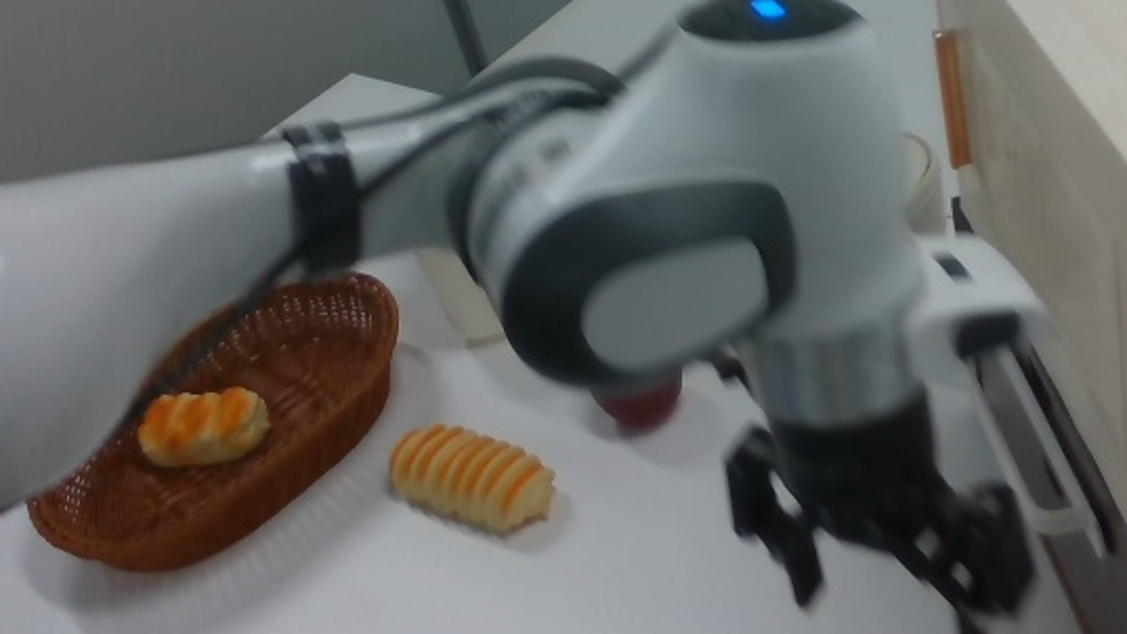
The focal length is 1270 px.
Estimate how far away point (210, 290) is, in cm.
50.9
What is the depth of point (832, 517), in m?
0.597
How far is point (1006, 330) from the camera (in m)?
0.543
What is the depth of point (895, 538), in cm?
58.3
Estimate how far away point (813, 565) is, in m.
0.664
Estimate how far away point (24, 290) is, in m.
0.402
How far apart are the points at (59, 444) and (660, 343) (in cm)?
20.3
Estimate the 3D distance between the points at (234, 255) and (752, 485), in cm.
27.6
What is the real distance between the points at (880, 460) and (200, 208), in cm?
30.1
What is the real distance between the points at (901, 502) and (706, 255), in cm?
19.7
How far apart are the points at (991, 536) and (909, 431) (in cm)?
5.8
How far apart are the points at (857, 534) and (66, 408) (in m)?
0.360
